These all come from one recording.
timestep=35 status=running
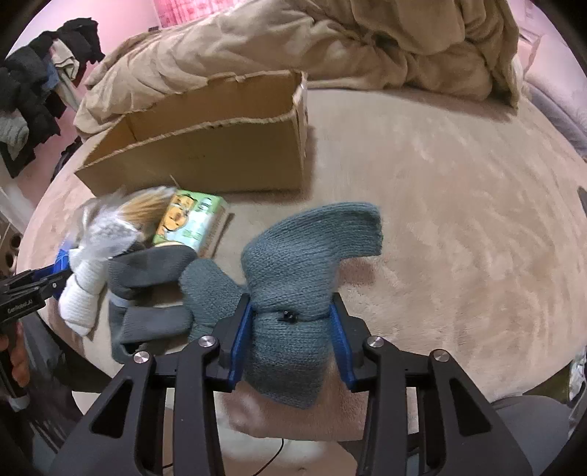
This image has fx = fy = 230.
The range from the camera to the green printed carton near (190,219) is 15 cm.
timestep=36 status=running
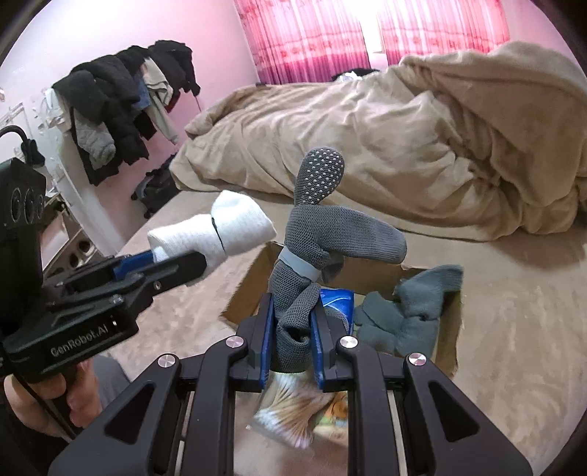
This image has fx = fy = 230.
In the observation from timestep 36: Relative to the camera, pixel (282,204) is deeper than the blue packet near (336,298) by 23 cm.
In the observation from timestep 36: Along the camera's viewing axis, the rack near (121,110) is 82 cm out.
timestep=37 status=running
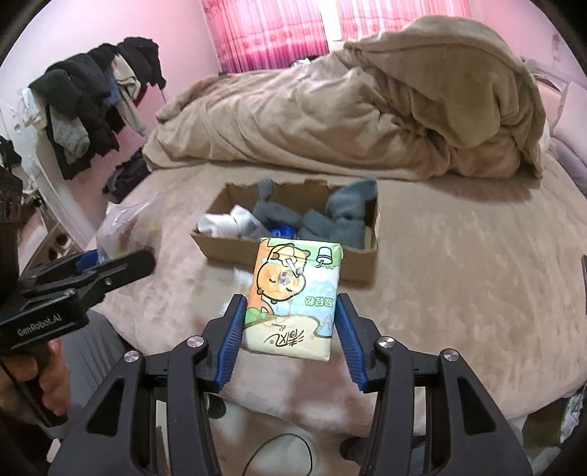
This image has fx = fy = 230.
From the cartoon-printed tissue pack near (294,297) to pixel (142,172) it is 166 cm.
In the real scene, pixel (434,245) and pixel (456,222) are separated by 9 cm, point to point.
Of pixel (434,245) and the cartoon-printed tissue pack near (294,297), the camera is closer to the cartoon-printed tissue pack near (294,297).
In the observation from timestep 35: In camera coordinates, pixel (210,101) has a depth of 22 cm.
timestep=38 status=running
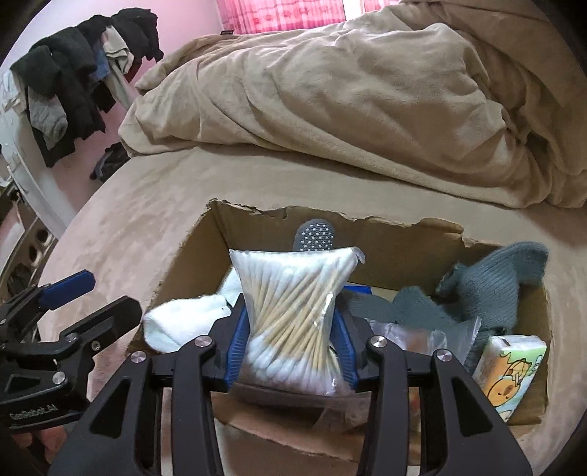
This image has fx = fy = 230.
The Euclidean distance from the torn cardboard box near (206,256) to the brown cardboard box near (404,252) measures 14 cm.
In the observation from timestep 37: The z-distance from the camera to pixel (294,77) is 58 cm.
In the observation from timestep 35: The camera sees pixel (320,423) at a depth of 11 cm.
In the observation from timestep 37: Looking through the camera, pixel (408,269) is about 29 cm away.
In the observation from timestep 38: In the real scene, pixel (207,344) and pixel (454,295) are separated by 15 cm, point to point.
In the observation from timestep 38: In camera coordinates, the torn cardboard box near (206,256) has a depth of 16 cm.
